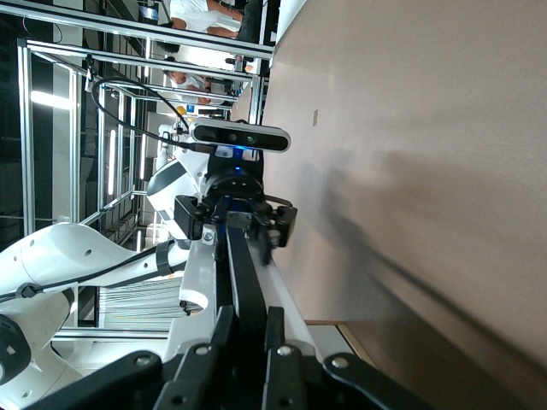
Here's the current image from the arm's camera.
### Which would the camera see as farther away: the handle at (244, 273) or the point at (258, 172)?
the point at (258, 172)

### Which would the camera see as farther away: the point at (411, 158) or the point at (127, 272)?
the point at (127, 272)

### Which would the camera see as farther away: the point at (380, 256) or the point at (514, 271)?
the point at (380, 256)

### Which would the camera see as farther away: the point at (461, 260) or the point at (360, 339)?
the point at (360, 339)

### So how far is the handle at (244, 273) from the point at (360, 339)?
26.5 centimetres

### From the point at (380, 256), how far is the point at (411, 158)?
11.0 centimetres

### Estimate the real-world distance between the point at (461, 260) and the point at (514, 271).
4.3 centimetres

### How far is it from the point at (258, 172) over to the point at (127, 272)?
34.0 centimetres

